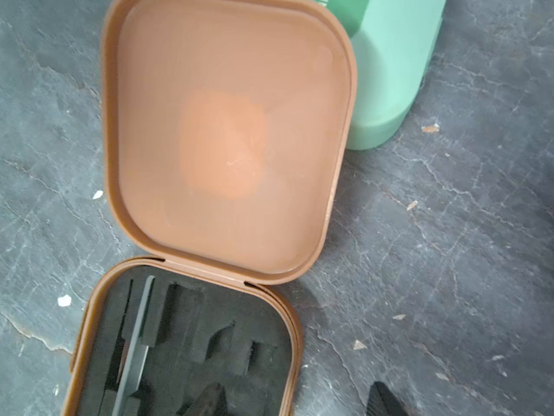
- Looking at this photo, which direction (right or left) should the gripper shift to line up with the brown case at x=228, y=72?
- left
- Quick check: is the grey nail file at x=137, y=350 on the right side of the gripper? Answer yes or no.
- no
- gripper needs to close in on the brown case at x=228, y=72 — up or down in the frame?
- up
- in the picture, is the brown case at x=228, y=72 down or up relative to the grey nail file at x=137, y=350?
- up
